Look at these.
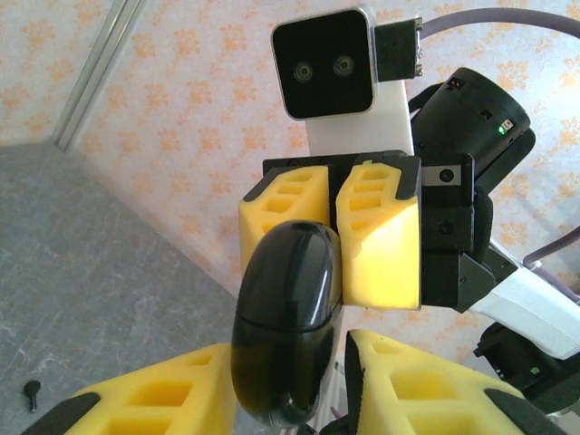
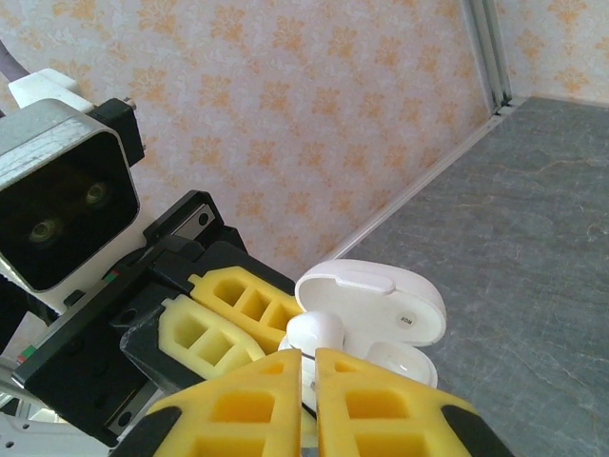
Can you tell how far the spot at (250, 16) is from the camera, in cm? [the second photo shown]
~53.7 centimeters
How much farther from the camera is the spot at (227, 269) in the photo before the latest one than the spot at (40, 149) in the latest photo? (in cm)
72.8 centimeters
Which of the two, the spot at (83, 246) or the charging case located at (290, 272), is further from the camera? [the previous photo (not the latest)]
The spot at (83, 246)
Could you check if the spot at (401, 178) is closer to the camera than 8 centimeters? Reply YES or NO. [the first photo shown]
NO
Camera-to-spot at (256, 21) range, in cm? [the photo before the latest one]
~65.4 centimeters
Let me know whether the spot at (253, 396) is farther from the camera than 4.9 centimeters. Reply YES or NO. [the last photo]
YES
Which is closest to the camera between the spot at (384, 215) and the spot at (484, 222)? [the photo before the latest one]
The spot at (384, 215)
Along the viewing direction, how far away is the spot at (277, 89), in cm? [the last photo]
~59.9 centimeters
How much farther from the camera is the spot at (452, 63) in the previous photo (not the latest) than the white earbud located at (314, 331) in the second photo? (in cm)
50.1 centimeters
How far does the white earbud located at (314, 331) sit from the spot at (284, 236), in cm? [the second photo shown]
~62.2 centimeters
